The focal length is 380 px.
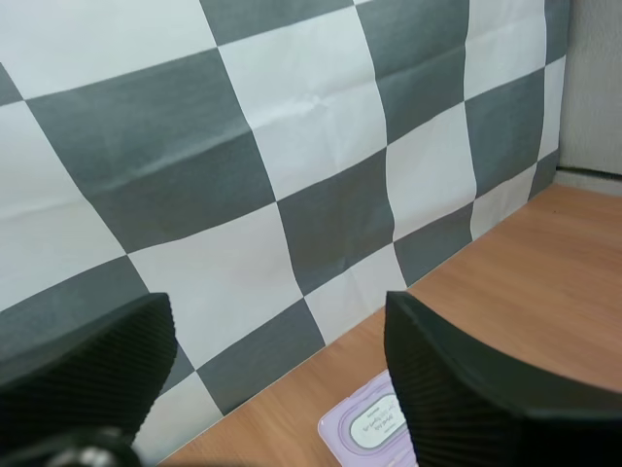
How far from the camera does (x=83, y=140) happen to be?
0.979 feet

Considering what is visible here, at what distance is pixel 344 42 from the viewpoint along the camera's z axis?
0.389 m

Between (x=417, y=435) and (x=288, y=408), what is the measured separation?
15.49 inches

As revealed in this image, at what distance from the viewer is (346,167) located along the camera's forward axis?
434 millimetres

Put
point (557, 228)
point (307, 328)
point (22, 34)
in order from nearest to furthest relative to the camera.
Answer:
point (22, 34), point (307, 328), point (557, 228)

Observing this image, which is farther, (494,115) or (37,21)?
(494,115)

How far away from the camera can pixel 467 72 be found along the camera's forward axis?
1.622ft

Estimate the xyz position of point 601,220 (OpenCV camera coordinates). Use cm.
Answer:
(45.5, -1.9, 60.1)

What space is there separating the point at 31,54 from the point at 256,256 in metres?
0.258

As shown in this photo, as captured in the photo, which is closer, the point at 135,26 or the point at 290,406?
the point at 135,26

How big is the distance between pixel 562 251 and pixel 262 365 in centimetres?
46.6

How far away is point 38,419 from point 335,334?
1.547 feet

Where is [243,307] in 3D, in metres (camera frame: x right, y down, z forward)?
(-0.087, 0.089, 0.445)

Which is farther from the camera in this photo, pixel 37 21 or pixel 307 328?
pixel 307 328

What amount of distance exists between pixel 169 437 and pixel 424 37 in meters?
0.544

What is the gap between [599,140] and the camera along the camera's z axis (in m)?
0.625

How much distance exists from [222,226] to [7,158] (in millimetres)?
178

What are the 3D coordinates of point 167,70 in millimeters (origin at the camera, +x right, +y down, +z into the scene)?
(-127, -136, 316)

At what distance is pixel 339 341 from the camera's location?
51.5 centimetres

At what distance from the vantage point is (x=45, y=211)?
12.01 inches

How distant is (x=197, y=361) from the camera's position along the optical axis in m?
0.424

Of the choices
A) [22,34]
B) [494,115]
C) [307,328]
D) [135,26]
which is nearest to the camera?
[22,34]

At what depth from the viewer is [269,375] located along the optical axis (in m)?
0.476
